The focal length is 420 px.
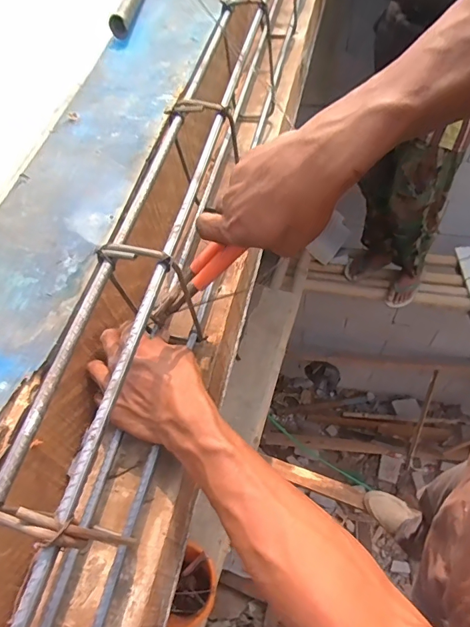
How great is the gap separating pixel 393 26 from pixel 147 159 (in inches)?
40.45

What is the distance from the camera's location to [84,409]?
42.7 centimetres

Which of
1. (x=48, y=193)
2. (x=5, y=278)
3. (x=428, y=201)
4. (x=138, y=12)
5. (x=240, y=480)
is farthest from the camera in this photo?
(x=428, y=201)

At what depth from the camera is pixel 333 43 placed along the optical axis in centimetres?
170.8

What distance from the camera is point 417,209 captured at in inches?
58.55

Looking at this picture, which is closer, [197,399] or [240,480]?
[240,480]

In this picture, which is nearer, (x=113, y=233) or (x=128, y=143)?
(x=113, y=233)

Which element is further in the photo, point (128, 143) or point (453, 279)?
point (453, 279)

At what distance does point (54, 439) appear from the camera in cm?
38.5

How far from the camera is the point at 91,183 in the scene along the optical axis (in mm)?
511

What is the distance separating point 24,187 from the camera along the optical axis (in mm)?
514

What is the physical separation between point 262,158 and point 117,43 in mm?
491

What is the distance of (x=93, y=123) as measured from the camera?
1.910 ft

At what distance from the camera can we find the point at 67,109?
0.600 m

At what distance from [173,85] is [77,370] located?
1.418ft

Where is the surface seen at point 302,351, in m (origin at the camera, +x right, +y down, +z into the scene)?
(0.477, 0.292, 2.925)

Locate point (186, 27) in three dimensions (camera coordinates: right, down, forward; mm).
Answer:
(-74, -431, 716)

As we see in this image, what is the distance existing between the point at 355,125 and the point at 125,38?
0.549 metres

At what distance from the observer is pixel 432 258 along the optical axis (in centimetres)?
195.8

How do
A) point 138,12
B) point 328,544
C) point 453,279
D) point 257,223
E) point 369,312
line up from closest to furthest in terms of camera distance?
point 328,544
point 257,223
point 138,12
point 453,279
point 369,312

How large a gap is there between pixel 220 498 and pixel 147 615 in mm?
124

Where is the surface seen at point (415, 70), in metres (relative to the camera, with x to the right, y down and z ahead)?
(0.118, -0.155, 0.295)

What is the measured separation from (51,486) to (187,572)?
1.011 metres
